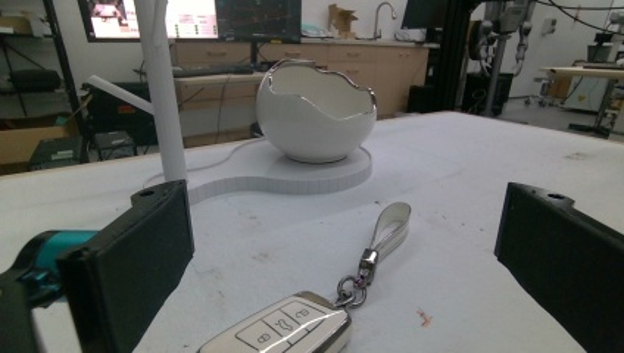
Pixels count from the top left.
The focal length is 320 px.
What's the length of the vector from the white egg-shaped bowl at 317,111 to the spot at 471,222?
Roughly 17.0 cm.

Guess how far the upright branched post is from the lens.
Somewhere near 26.0 cm.

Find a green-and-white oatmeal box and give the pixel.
I don't see any green-and-white oatmeal box in this image.

